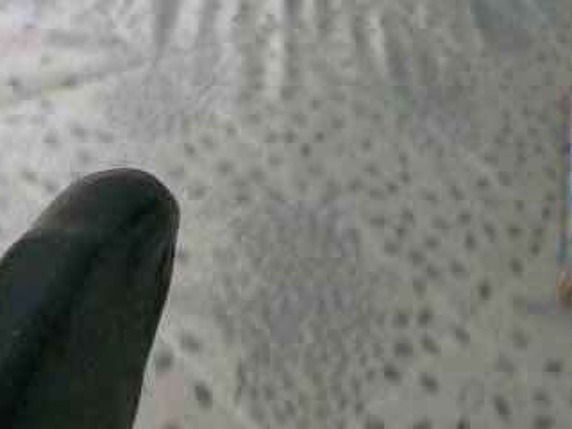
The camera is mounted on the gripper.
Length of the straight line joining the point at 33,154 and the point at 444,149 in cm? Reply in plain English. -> Roughly 21.3 cm.
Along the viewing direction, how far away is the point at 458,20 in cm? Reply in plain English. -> I'd estimate 52.6 cm.
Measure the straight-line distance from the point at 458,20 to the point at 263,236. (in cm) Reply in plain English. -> approx 29.0 cm
